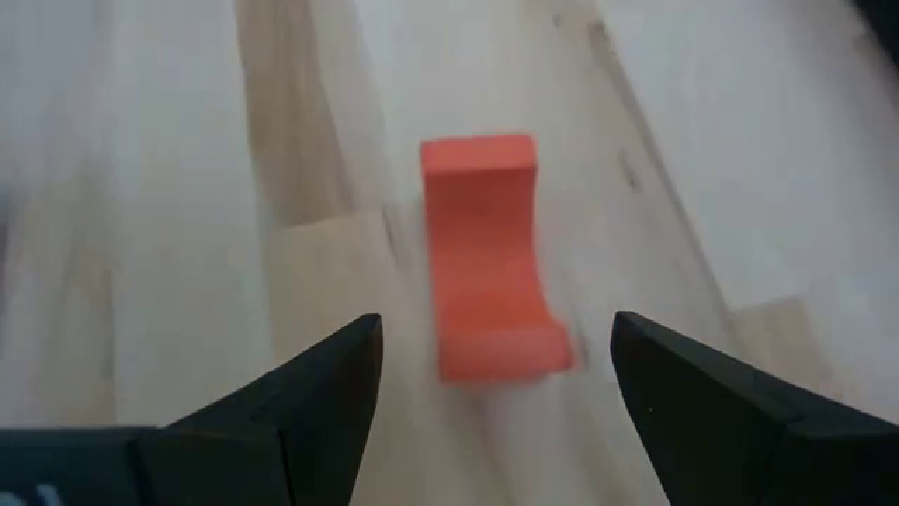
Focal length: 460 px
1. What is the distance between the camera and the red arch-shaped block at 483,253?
The distance between the lens and the red arch-shaped block at 483,253 is 119 millimetres.
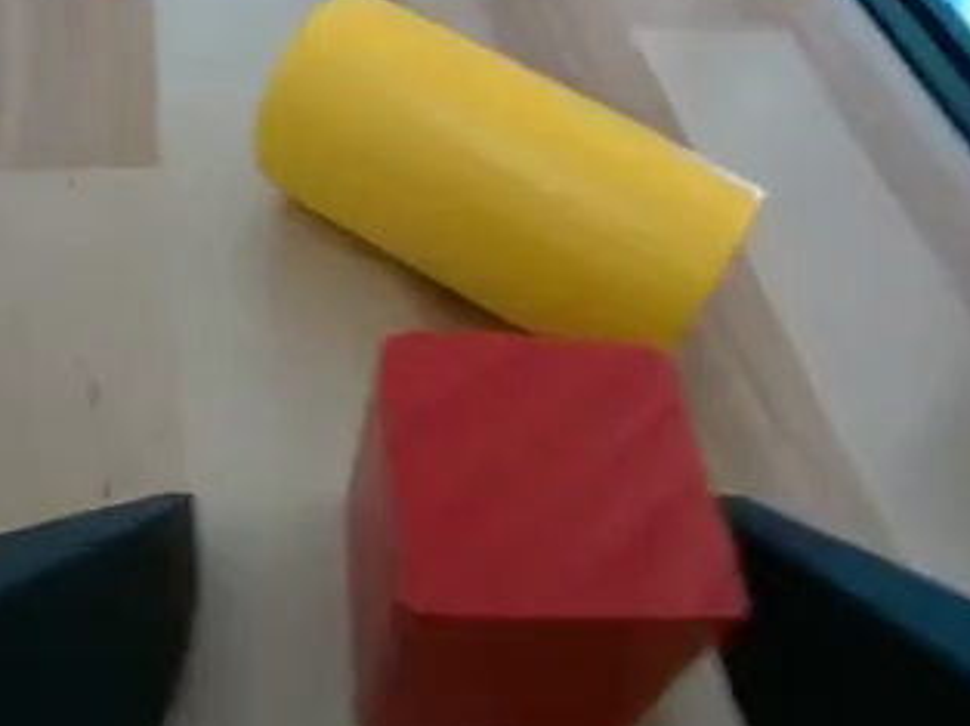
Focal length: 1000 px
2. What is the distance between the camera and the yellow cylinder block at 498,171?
The distance between the lens and the yellow cylinder block at 498,171 is 118 millimetres.
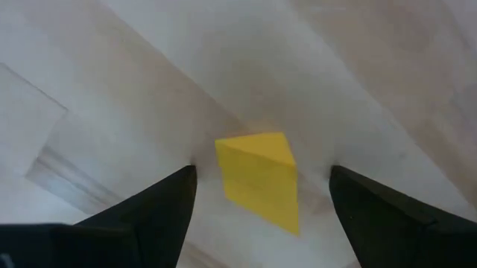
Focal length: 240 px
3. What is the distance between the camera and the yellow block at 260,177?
The distance between the lens and the yellow block at 260,177 is 105 millimetres.
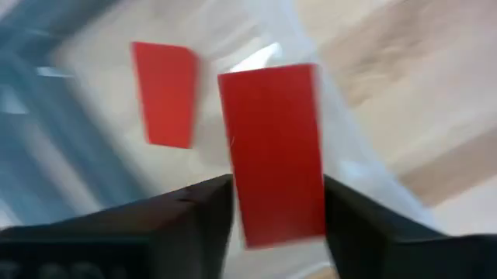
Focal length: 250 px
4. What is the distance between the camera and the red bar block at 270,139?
The distance between the lens and the red bar block at 270,139 is 84 millimetres.
